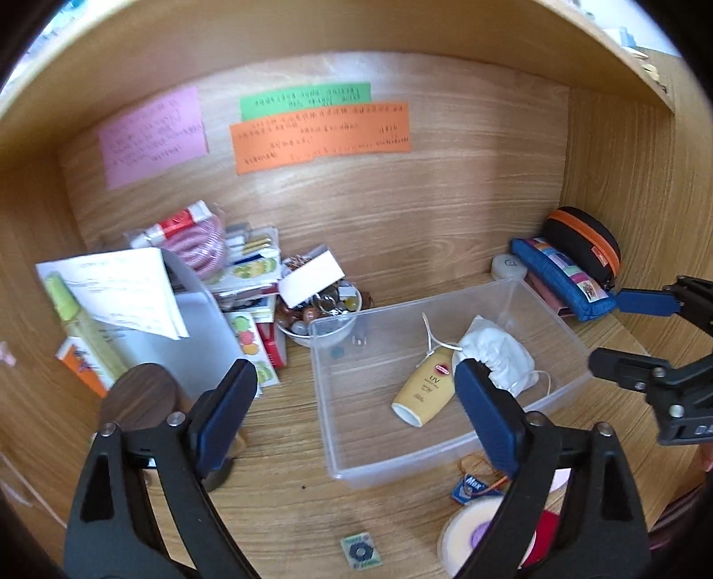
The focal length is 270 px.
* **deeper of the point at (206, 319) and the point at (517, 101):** point at (517, 101)
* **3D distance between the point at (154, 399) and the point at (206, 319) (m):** 0.089
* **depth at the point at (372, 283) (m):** 0.398
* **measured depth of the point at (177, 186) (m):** 0.257
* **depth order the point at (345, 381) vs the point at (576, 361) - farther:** point at (345, 381)
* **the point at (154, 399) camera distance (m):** 0.152
